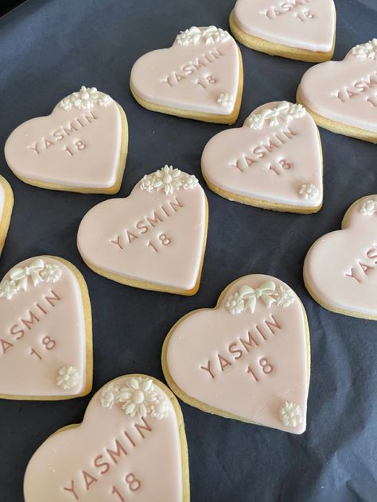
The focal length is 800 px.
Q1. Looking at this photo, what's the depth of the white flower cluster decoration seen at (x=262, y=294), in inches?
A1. 14.2 inches

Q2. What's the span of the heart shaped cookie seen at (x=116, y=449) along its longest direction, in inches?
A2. 2.8 inches

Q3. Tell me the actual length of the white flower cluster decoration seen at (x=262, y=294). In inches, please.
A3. 1.2 inches

